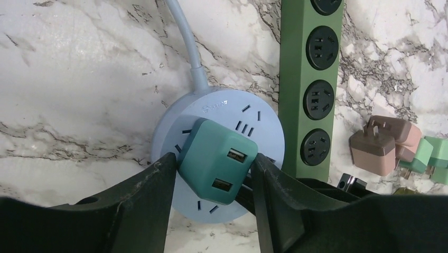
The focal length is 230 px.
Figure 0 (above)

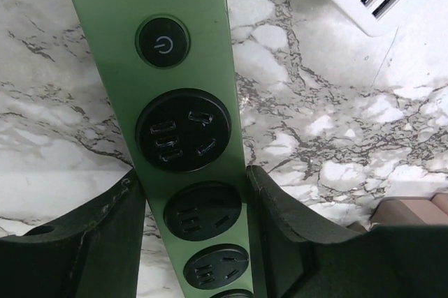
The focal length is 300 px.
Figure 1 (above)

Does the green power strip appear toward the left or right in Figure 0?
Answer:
right
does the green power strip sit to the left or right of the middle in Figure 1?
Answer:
left
